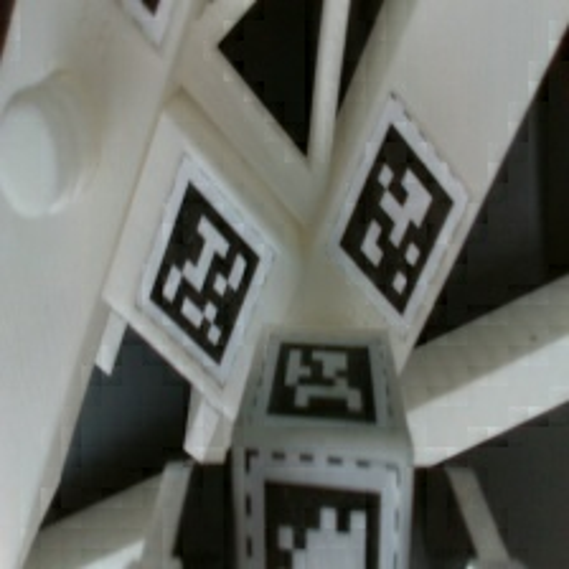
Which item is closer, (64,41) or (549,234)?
(64,41)

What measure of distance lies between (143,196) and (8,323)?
39mm

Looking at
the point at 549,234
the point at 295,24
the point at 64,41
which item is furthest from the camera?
the point at 549,234

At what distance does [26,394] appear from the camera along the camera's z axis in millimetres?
106

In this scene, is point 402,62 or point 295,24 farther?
point 295,24

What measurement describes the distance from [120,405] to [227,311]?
132 mm

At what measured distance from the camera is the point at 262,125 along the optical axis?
105mm

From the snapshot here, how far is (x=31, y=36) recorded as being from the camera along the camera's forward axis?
9.2 cm

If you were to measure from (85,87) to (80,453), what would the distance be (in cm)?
16.1

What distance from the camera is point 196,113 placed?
10.2 centimetres

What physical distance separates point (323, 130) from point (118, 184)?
52 millimetres

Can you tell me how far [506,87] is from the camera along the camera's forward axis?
0.099m

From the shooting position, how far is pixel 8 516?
11.3 cm

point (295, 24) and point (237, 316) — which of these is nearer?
point (237, 316)

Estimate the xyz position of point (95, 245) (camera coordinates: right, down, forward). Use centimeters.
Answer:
(-4.8, -0.5, 9.9)

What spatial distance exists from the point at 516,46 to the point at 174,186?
8.5cm

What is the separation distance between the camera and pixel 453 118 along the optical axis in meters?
0.099

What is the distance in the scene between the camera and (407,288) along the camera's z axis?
10.6 cm

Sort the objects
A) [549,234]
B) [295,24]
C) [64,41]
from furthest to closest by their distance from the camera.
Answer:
[549,234]
[295,24]
[64,41]

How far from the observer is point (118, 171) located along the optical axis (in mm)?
96

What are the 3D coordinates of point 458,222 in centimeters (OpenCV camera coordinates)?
(4.4, -0.8, 10.3)

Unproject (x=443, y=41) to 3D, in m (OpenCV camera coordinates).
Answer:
(0.037, -0.032, 0.096)
